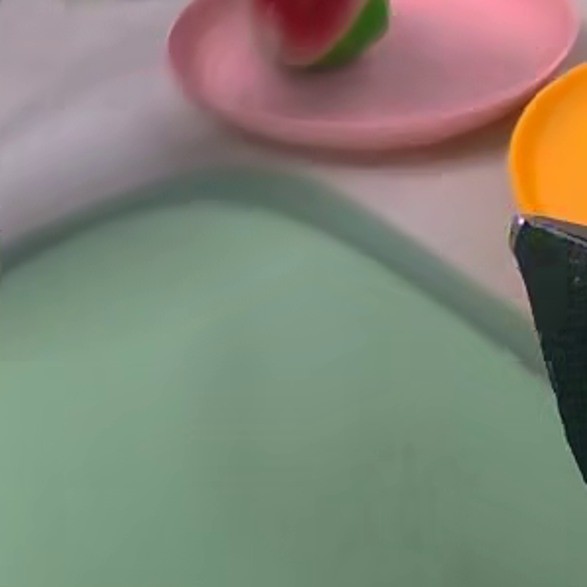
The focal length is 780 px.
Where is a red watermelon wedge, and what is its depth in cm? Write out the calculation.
Position in the image: (315, 0)
Edges: (254, 5), (389, 5)
Size in pixels = 389 - 254 = 135 px
Real size ≈ 6.5 cm
Distance from the camera = focal length * real size / size in pixels = 780 * 6.5 / 135 = 37.6 cm
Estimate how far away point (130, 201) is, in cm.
33.6
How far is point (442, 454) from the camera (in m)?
0.217
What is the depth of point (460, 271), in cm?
26.7
